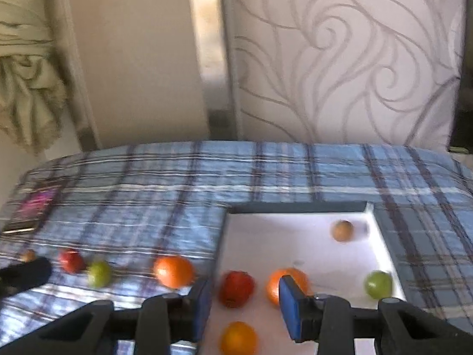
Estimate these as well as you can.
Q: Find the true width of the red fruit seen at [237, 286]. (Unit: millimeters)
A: 28 millimeters
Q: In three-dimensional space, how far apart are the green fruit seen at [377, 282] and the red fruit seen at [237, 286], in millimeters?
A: 129 millimeters
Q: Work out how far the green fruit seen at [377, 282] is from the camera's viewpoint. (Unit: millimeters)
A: 269 millimeters
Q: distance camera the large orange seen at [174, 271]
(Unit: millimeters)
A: 302 millimeters
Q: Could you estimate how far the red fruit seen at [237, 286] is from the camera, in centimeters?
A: 27.6 centimeters
